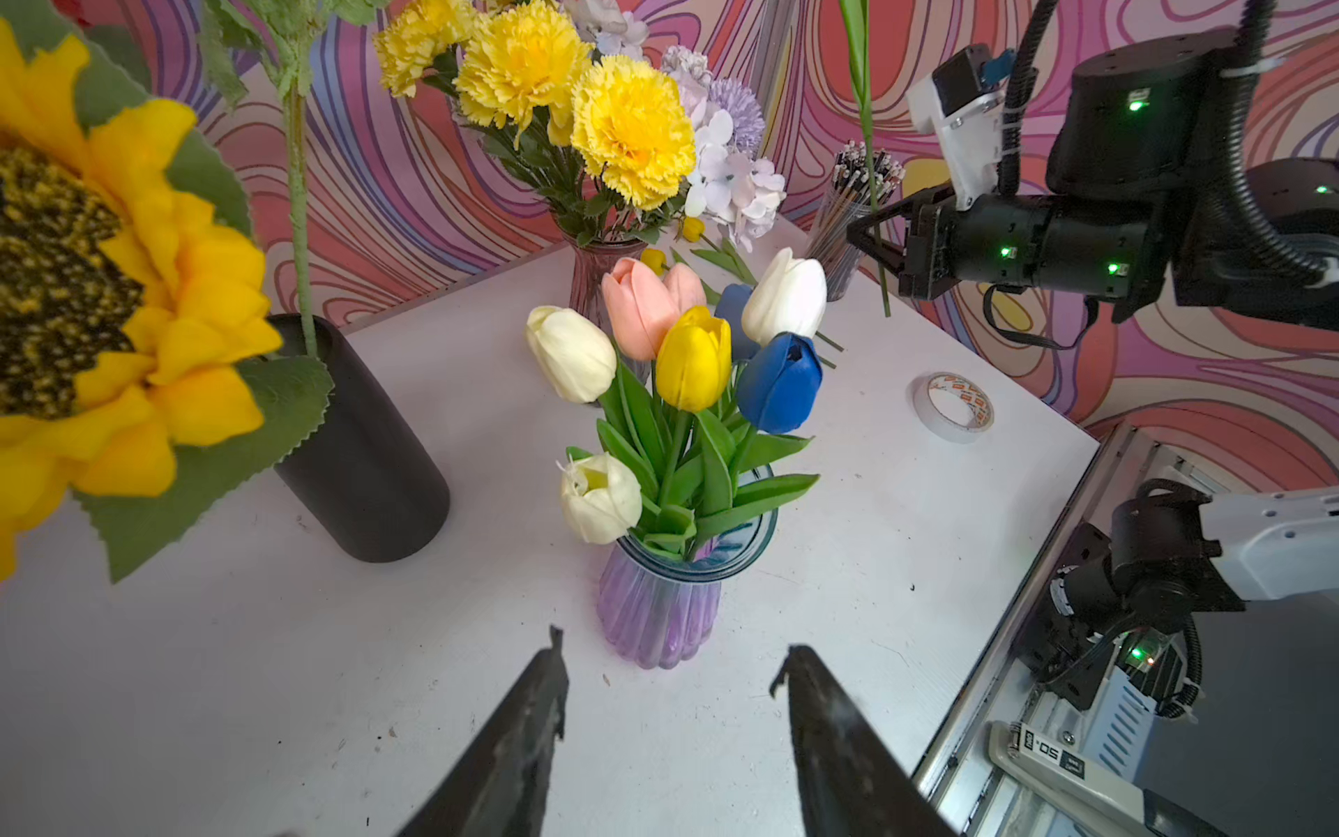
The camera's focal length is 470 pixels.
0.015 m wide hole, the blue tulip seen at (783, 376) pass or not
No.
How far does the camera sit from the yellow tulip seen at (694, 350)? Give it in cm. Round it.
Approximately 19 cm.
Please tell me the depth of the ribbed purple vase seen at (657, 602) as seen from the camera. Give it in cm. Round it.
Approximately 32 cm.
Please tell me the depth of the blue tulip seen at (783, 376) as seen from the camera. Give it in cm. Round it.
Approximately 18 cm.
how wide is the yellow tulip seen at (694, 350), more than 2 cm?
Yes.
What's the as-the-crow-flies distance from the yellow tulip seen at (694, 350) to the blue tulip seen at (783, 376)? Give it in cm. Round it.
Approximately 4 cm.
